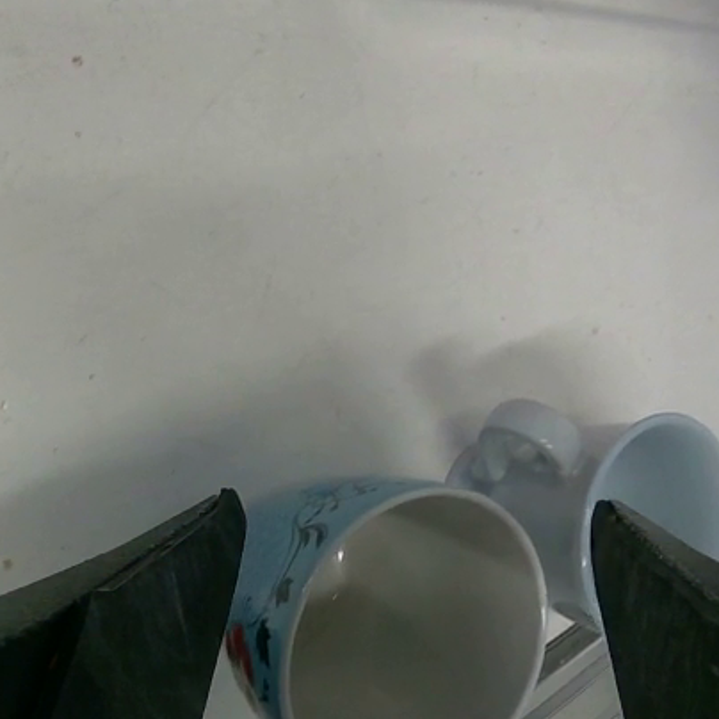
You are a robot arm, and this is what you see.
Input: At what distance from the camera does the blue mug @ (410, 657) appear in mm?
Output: 223
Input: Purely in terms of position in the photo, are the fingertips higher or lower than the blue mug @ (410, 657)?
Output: higher
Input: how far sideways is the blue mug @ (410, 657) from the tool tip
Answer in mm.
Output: left 4
